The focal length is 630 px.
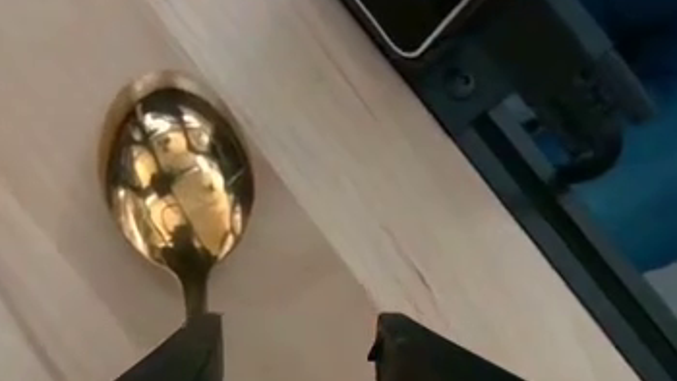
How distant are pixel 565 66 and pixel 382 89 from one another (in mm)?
41

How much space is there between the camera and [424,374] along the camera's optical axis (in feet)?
0.277

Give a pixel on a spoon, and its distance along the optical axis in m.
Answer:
(176, 190), 0.127 m

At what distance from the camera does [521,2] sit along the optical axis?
0.445 feet

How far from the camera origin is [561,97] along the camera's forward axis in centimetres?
14.7

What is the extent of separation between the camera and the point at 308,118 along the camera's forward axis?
151 mm

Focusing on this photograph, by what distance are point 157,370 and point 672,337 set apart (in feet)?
0.436

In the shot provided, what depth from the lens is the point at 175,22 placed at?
0.494ft

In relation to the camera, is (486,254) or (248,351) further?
(486,254)

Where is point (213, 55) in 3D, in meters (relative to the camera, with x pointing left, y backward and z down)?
(0.030, -0.150, -0.032)

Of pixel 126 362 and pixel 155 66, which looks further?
pixel 155 66

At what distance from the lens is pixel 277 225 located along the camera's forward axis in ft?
0.462

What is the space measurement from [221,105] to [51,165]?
0.041 meters

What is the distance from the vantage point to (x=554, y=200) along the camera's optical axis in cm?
16.3

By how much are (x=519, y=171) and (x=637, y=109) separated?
0.031 m

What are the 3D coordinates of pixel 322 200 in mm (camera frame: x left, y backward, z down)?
(4, -145, 2)

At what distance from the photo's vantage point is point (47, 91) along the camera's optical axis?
0.137 meters
